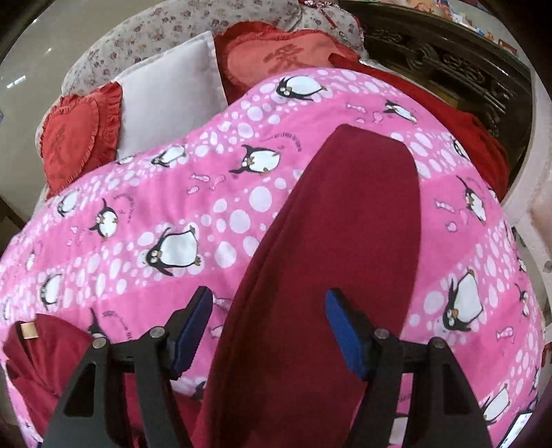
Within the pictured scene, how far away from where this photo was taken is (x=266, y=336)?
104 mm

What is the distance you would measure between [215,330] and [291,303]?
51 millimetres

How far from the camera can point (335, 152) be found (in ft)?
0.483

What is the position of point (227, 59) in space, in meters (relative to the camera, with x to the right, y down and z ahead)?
(-0.108, -0.480, 0.423)

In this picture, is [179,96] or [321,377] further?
[179,96]

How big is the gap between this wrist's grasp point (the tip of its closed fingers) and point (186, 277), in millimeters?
59

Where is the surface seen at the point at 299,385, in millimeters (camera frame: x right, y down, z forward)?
(18, 81, 92)

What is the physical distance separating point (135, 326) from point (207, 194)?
0.129 meters

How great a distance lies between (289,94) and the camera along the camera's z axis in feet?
0.649

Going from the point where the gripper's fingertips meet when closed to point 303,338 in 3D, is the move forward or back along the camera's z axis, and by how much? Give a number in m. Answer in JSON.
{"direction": "back", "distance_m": 0.026}

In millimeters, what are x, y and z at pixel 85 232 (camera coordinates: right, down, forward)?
(-216, -3, 183)

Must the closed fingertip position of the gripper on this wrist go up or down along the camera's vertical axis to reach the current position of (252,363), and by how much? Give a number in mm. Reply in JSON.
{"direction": "down", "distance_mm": 32}

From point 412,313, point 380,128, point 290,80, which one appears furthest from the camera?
point 290,80

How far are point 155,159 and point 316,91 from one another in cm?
21.3

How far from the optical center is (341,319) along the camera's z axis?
3.42 inches

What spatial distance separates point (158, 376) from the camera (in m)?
0.049

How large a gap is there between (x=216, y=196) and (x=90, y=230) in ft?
0.538

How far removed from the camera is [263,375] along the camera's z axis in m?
0.095

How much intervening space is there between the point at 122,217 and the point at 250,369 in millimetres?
191

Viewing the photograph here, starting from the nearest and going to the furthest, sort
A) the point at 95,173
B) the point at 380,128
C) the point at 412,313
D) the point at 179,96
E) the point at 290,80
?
the point at 412,313 < the point at 380,128 < the point at 290,80 < the point at 95,173 < the point at 179,96

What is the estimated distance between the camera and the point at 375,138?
14.7cm

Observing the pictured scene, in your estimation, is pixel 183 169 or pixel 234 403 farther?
pixel 183 169

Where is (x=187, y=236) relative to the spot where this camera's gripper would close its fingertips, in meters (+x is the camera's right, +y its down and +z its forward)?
(-0.067, -0.035, 0.039)

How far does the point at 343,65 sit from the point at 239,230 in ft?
1.613

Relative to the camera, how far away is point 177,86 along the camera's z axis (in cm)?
38.7

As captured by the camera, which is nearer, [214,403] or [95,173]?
[214,403]

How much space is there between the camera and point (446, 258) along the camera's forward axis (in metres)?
0.110
